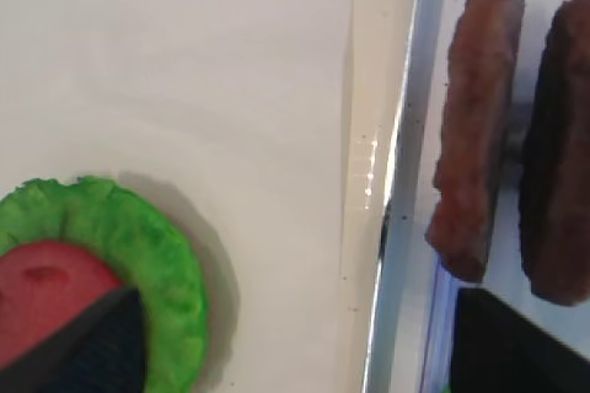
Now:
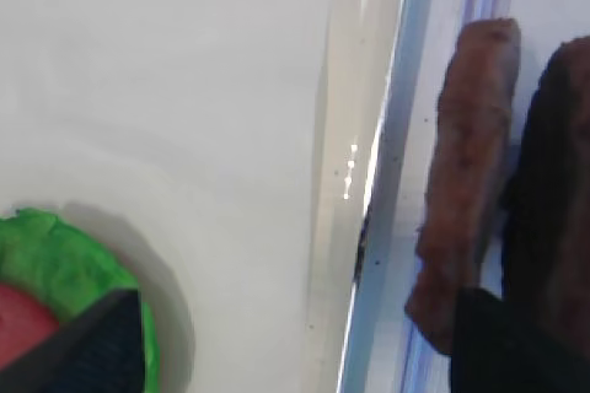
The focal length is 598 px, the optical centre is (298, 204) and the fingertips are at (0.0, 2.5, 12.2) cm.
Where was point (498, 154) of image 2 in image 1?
[502, 93]
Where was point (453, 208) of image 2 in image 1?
[464, 141]
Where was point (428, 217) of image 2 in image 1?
[443, 151]
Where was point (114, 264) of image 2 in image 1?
[165, 223]
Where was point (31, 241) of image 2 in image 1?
[91, 205]
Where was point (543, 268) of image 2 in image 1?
[548, 193]
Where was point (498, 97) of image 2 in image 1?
[501, 44]
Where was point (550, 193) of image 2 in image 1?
[552, 130]
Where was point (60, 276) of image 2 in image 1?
[118, 235]
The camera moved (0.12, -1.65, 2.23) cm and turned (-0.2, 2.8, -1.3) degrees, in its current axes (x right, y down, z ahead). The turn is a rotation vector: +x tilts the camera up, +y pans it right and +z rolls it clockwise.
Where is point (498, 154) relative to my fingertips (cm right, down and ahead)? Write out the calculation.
Same point in image 1: (502, 93)
Lens distortion: small
Without the rotation = (502, 93) rotated by (0.2, -2.8, 1.3) degrees = (472, 97)
Parallax in y = 97 - 154 = -57 px
Pixels from centre = 97 - 204 = -107 px
Depth = (focal length * move down - pixels from centre * move ahead) / parallax = (598 * (-1.65) - (-107) * 2.23) / (-57) = (-986.7 - (-238.61)) / (-57) = -748.09 / (-57) = 13.1 cm
Right of the camera = (x - centre x) * depth / focal length = (498 - 298) * 13.1 / 598 = 4.4 cm
Down from the camera = (y - centre y) * depth / focal length = (154 - 204) * 13.1 / 598 = -1.1 cm
From the fingertips = (right, down, depth) - fingertips = (4.4, -1.1, 13.1) - (0.0, 2.5, 12.2) = (4.4, -3.6, 0.9) cm
Would the fingertips close on that exact spot? no
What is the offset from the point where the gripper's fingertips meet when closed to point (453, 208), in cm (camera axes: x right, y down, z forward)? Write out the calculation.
Same point in image 1: (464, 141)
Lens distortion: small
Without the rotation = (464, 141) rotated by (0.2, -2.8, 1.3) degrees = (434, 143)
Parallax in y = 143 - 208 = -65 px
Pixels from centre = 143 - 204 = -61 px
Depth = (focal length * move down - pixels from centre * move ahead) / parallax = (598 * (-1.65) - (-61) * 2.23) / (-65) = (-986.7 - (-136.03)) / (-65) = -850.67 / (-65) = 13.1 cm
Right of the camera = (x - centre x) * depth / focal length = (453 - 298) * 13.1 / 598 = 3.4 cm
Down from the camera = (y - centre y) * depth / focal length = (208 - 204) * 13.1 / 598 = 0.1 cm
From the fingertips = (right, down, depth) - fingertips = (3.4, 0.1, 13.1) - (0.0, 2.5, 12.2) = (3.4, -2.4, 0.9) cm
Would the fingertips close on that exact spot? no
